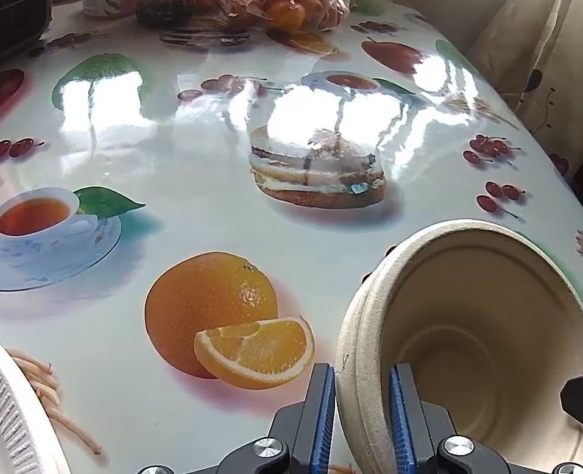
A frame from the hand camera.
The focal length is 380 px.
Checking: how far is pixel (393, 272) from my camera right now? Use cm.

I'd estimate 12.0 cm.

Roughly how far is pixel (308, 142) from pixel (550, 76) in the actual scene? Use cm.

They're about 45.6 cm apart.

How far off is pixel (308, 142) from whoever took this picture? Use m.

0.262 m, roughly.

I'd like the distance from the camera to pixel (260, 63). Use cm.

32.0 cm or so.

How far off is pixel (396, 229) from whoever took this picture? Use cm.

Close to 23.1 cm.

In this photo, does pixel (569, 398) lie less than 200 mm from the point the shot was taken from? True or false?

true

